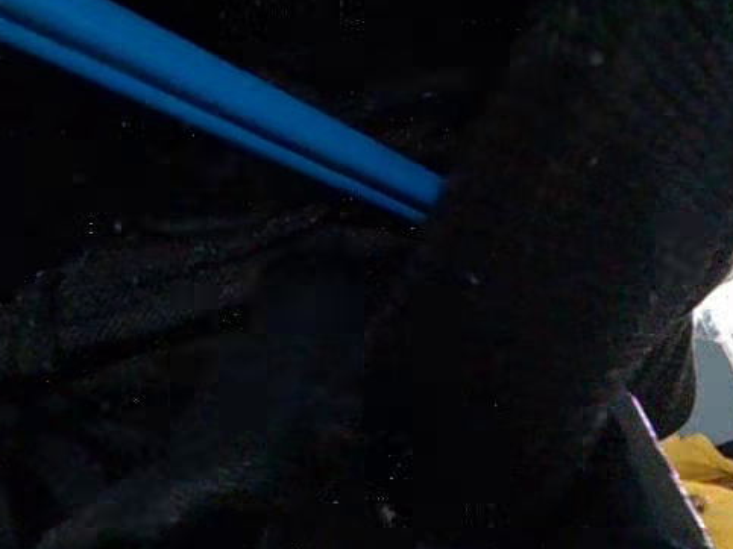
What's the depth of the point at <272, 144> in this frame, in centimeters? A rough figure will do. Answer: About 7 centimeters from the camera.
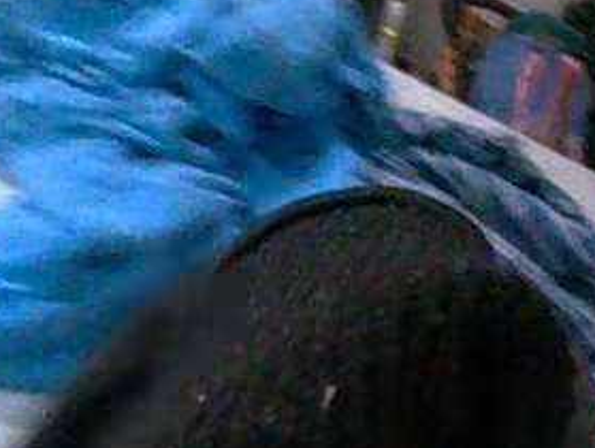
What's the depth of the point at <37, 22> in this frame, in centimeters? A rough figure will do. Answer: About 40 centimeters from the camera.
